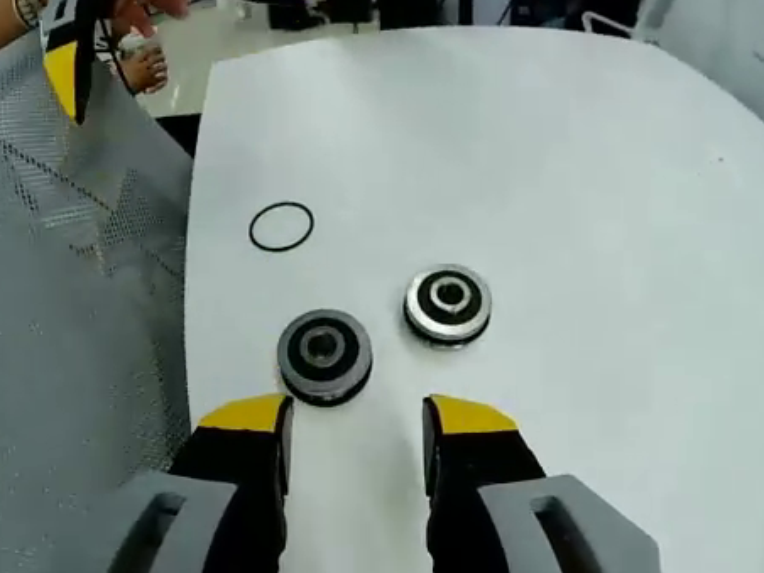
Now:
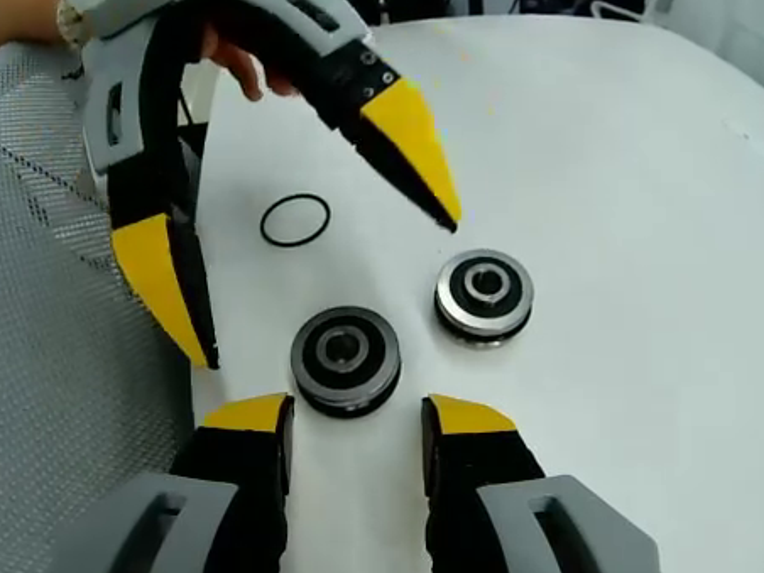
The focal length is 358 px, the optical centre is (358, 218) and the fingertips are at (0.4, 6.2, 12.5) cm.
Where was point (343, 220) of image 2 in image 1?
[326, 228]
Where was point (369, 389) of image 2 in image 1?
[345, 382]
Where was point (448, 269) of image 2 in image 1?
[417, 280]
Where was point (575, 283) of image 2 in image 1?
[533, 295]
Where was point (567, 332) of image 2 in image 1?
[524, 338]
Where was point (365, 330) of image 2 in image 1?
[342, 331]
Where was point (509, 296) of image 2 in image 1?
[469, 307]
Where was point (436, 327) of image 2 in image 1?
[405, 330]
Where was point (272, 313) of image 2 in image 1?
[261, 313]
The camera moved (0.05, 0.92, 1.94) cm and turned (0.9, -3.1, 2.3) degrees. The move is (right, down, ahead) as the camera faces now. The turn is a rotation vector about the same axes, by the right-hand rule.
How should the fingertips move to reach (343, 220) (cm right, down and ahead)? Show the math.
Same point in image 1: (326, 228)
Lens distortion: small
Without the rotation = (326, 228) rotated by (-0.9, 3.1, -2.3) degrees = (346, 234)
Disparity in y = 234 − 220 = 14 px
Pixels from centre = 234 − 218 = 16 px
Depth = (focal length × move down − pixels from centre × move ahead) ÷ disparity = (358 × 0.92 − 16 × 1.94) ÷ 14 = (329.36 − 31.04) ÷ 14 = 298.32 ÷ 14 = 21.3 cm
Right of the camera = (x − centre x) × depth ÷ focal length = (343 − 358) × 21.3 ÷ 358 = -0.9 cm
Down from the camera = (y − centre y) × depth ÷ focal length = (220 − 218) × 21.3 ÷ 358 = 0.1 cm
From the fingertips = (right, down, depth) − fingertips = (-0.9, 0.1, 21.3) − (0.4, 6.2, 12.5) = (-1.3, -6.1, 8.8) cm
Between the fingers? no
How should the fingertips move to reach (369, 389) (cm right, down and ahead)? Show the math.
Same point in image 1: (345, 382)
Lens distortion: small
Without the rotation = (345, 382) rotated by (-0.9, 3.1, -2.3) degrees = (371, 389)
Disparity in x = 371 − 369 = 2 px, too small to triangulate
Depth ≈ 11.5 cm
Right of the camera ≈ 0.4 cm
Down from the camera ≈ 5.9 cm
From the fingertips = (right, down, depth) − fingertips = (0.4, 5.9, 11.5) − (0.4, 6.2, 12.5) = (0.0, -0.3, -1.0) cm
Between the fingers? yes
